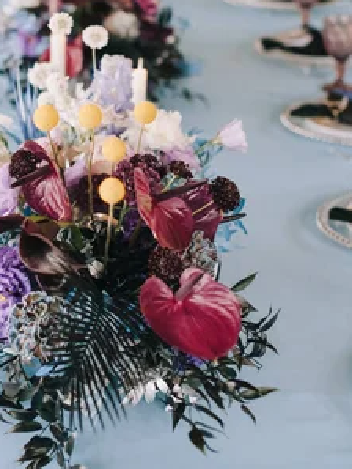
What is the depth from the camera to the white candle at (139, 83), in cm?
162.5
